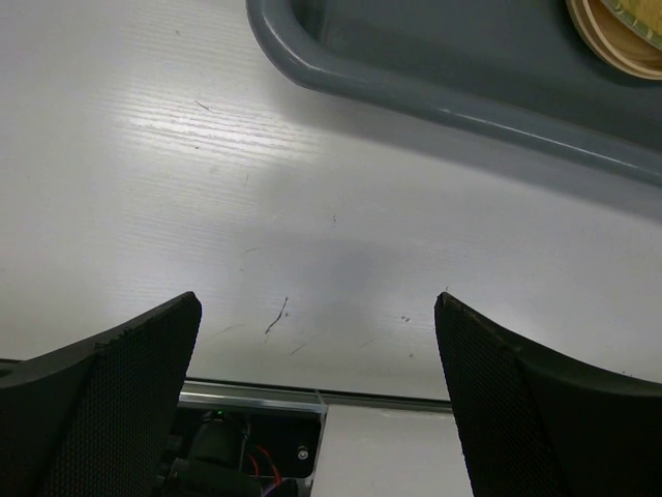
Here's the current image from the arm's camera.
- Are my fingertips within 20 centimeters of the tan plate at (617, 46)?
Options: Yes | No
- No
